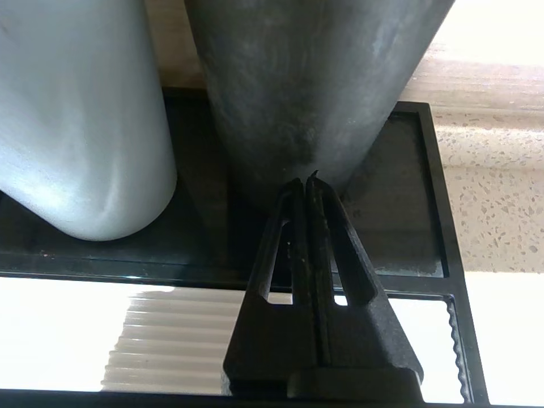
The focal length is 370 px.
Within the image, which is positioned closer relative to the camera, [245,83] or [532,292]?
[245,83]

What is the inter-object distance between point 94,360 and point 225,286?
2.15 inches

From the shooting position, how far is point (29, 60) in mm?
78

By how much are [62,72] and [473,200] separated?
0.246 meters

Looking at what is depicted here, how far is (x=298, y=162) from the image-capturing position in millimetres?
128

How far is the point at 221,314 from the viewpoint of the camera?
14.4 centimetres

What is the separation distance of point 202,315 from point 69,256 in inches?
2.41

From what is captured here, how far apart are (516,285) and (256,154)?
0.624ft

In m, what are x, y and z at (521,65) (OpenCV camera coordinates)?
(0.131, -0.073, 0.193)

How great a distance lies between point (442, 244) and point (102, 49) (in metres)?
0.148

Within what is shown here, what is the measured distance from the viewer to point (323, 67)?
92mm

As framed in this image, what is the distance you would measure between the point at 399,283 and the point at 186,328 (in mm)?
89

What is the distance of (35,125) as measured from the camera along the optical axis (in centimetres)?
9.2

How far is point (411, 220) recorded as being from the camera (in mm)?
170

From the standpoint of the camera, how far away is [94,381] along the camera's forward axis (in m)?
0.132

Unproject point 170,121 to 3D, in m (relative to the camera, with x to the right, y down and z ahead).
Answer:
(-0.052, -0.043, 0.192)

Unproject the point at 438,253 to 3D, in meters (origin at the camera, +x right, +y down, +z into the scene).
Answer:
(0.074, 0.022, 0.162)

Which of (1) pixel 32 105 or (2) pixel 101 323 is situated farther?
(2) pixel 101 323

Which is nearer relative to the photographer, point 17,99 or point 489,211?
point 17,99

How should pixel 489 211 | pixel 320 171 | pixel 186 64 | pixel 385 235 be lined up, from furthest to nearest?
pixel 489 211, pixel 186 64, pixel 385 235, pixel 320 171

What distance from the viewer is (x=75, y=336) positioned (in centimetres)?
13.9

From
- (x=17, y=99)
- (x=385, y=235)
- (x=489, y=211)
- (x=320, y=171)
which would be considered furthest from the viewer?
(x=489, y=211)

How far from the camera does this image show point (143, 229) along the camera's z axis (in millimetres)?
161
